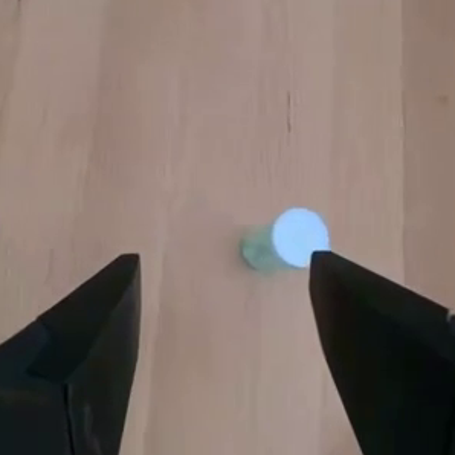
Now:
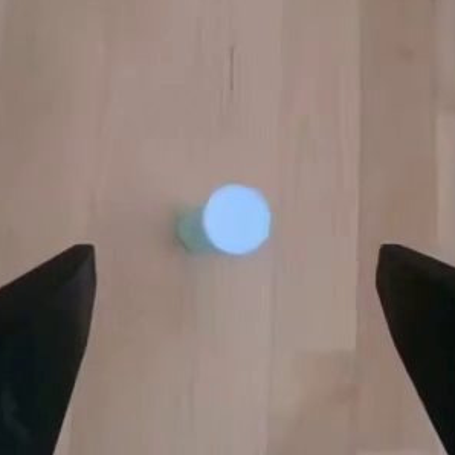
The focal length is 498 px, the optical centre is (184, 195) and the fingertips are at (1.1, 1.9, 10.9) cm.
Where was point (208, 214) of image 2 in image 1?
[276, 232]
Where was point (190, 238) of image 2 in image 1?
[252, 256]
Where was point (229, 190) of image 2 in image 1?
[294, 212]
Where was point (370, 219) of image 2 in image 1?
[414, 243]
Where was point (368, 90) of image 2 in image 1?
[411, 130]
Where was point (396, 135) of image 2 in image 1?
[437, 169]
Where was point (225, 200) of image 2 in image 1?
[290, 221]
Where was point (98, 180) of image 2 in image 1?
[175, 204]
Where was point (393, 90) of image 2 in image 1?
[433, 130]
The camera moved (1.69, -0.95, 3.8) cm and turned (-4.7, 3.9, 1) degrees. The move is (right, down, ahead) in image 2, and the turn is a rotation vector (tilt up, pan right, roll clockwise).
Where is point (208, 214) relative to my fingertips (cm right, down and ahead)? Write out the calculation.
In image 1: (276, 232)
Lens distortion: small
Without the rotation = (276, 232) rotated by (4.7, -3.9, -1) degrees = (241, 190)
Shift in x = 241 - 208 = 33 px
Pixels from centre = 241 - 184 = 57 px
Depth = (focal length · move right - pixels from centre · move ahead) / shift = (498 · 1.69 - 57 · 3.8) / 33 = (841.62 - 216.6) / 33 = 625.02 / 33 = 18.9 cm
Right of the camera = (x - centre x) · depth / focal length = (208 - 184) · 18.9 / 498 = 0.9 cm
Down from the camera = (y - centre y) · depth / focal length = (214 - 195) · 18.9 / 498 = 0.7 cm
Offset = (right, down, depth) - fingertips = (0.9, 0.7, 18.9) - (1.1, 1.9, 10.9) = (-0.2, -1.2, 8.0) cm
If I closed now, would that point be between the fingertips? no
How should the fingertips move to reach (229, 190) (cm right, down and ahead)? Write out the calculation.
In image 1: (294, 212)
Lens distortion: small
Without the rotation = (294, 212) rotated by (4.7, -3.9, -1) degrees = (259, 170)
Shift in x = 259 - 229 = 30 px
Pixels from centre = 259 - 184 = 75 px
Depth = (focal length · move right - pixels from centre · move ahead) / shift = (498 · 1.69 - 75 · 3.8) / 30 = (841.62 - 285) / 30 = 556.62 / 30 = 18.6 cm
Right of the camera = (x - centre x) · depth / focal length = (229 - 184) · 18.6 / 498 = 1.7 cm
Down from the camera = (y - centre y) · depth / focal length = (190 - 195) · 18.6 / 498 = -0.2 cm
Offset = (right, down, depth) - fingertips = (1.7, -0.2, 18.6) - (1.1, 1.9, 10.9) = (0.6, -2.1, 7.7) cm
If I closed now, would that point be between the fingertips? no
